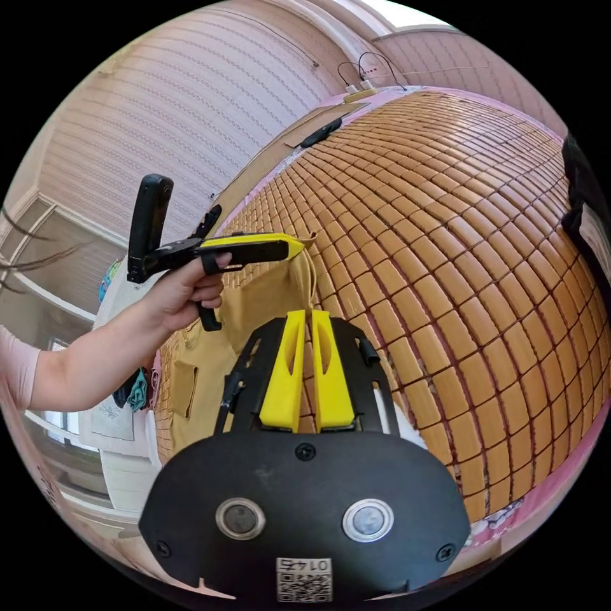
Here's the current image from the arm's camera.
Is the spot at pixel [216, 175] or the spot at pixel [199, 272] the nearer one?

spot at pixel [199, 272]

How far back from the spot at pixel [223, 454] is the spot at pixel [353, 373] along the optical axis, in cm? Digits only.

3.4

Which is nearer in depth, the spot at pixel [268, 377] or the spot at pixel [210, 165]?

spot at pixel [268, 377]

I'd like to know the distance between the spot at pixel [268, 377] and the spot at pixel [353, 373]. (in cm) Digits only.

3.7

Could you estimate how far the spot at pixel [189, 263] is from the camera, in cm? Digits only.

15.3

